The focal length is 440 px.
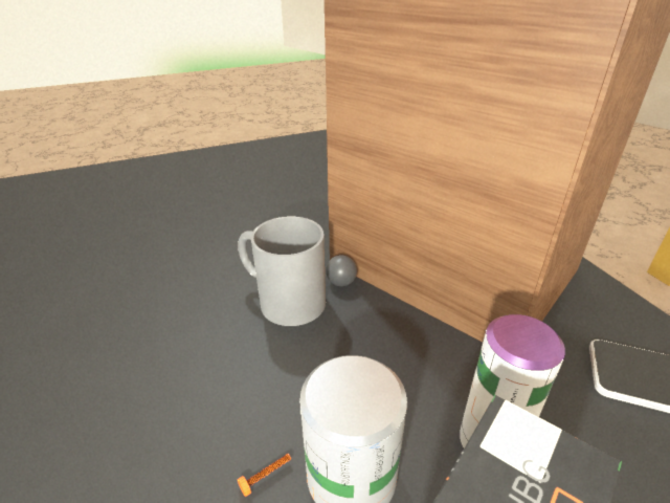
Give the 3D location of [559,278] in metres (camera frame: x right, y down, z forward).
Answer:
(0.249, 0.030, 0.489)

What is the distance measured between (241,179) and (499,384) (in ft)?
2.073

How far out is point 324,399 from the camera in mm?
300

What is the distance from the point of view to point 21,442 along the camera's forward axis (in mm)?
396

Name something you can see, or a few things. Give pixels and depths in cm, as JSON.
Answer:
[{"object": "bolt", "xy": [261, 475], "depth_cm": 36.0}, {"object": "ball", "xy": [341, 270], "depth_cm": 54.3}, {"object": "mug", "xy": [287, 275], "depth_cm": 46.8}, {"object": "can", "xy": [513, 368], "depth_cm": 29.9}]

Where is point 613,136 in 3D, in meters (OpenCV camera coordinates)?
(0.258, -0.106, 0.407)

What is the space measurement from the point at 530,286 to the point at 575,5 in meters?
0.233

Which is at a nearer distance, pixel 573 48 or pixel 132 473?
pixel 573 48

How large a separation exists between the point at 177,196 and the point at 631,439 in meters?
0.712

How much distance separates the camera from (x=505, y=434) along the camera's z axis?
0.738 feet

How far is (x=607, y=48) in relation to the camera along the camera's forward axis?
0.971 feet

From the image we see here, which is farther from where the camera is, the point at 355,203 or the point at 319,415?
the point at 355,203

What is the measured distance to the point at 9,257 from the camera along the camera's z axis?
0.629 metres

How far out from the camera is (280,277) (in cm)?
47.0

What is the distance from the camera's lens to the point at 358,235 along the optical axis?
0.546 m

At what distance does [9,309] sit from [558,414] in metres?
0.626

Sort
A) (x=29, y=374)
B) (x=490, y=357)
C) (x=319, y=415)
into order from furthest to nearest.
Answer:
(x=29, y=374) > (x=490, y=357) > (x=319, y=415)

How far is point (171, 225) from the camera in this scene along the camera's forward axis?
0.694 metres
